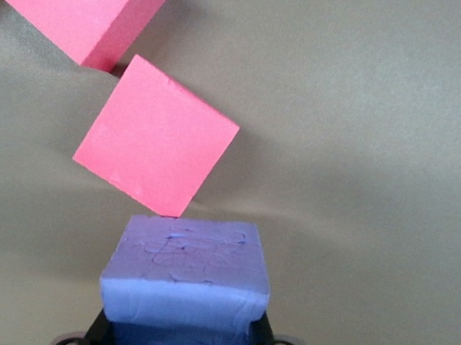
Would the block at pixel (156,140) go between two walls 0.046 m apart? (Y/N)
N
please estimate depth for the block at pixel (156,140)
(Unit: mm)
175 mm, roughly.
